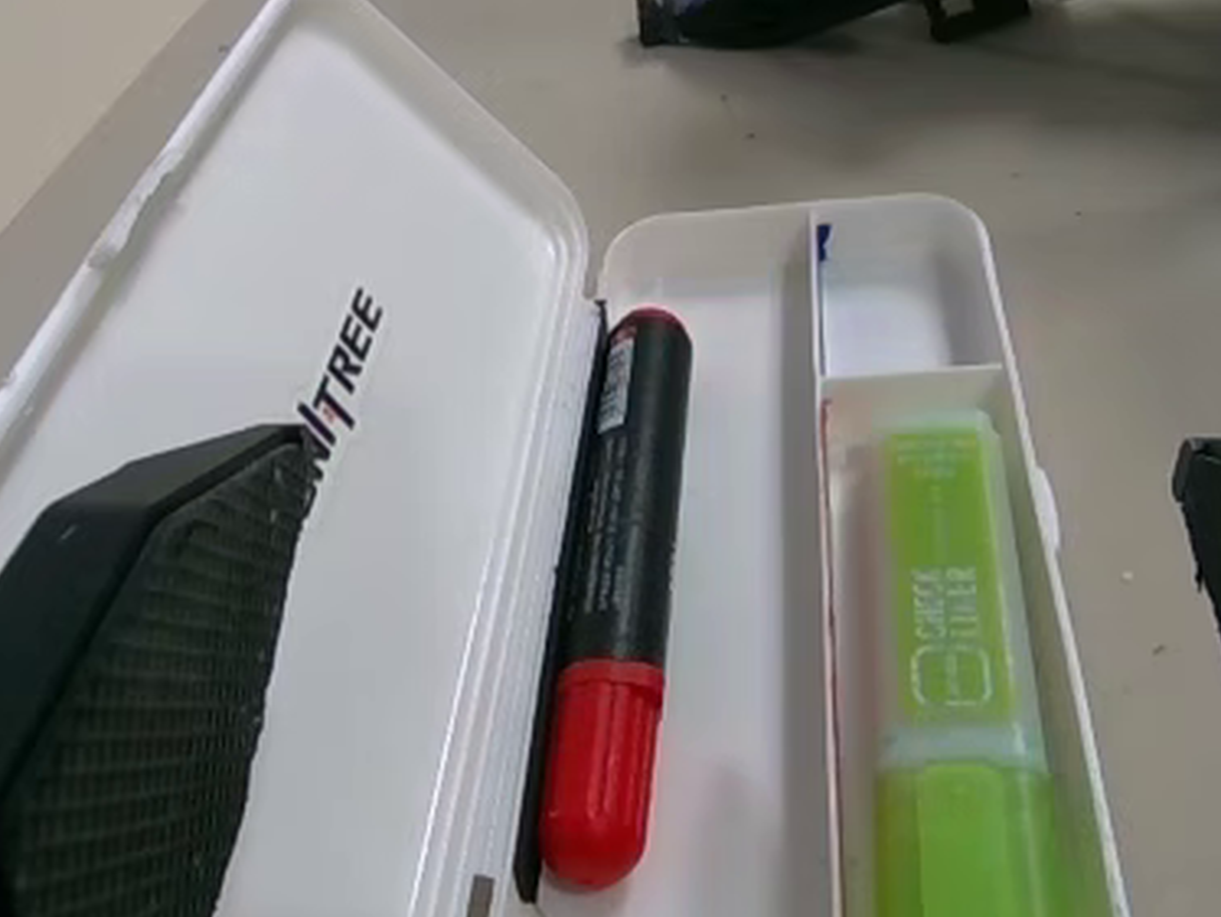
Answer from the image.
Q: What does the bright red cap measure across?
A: I'd say 15 mm.
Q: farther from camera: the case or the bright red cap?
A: The case, it's more distant.
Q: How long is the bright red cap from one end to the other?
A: I make the bright red cap about 34 mm.
